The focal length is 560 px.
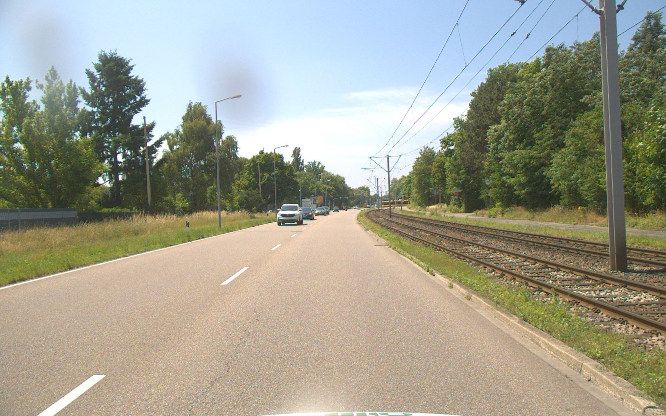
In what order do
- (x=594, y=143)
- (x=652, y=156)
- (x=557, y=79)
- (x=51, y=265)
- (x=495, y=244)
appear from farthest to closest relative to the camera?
(x=557, y=79) > (x=594, y=143) > (x=652, y=156) > (x=495, y=244) > (x=51, y=265)

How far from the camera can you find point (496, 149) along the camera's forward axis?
176 feet

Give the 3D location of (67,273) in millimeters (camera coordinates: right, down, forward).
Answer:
(-6411, 1561, 13252)

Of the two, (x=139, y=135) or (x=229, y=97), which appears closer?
(x=229, y=97)

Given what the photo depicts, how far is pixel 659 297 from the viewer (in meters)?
8.91

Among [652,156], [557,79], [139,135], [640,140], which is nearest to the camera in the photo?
[652,156]

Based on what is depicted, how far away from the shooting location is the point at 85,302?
892 cm

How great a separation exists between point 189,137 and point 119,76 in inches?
604

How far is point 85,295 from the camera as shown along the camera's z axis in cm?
974

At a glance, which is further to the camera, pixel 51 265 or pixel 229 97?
pixel 229 97

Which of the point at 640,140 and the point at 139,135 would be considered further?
the point at 139,135

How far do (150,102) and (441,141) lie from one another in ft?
120

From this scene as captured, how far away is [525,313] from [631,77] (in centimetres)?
3817

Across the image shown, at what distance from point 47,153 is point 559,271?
115 feet

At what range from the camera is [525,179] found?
45.6 meters

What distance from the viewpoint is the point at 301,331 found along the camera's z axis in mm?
6682

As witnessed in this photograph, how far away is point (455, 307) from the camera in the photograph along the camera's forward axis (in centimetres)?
839

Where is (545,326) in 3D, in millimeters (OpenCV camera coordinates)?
(2468, 1380, 6661)

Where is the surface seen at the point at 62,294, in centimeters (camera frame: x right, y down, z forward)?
(-490, 151, 994)

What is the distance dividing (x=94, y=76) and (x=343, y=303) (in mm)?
57184

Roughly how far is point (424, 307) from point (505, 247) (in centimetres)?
1161

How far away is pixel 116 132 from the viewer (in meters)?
57.0

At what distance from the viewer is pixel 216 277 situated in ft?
39.1
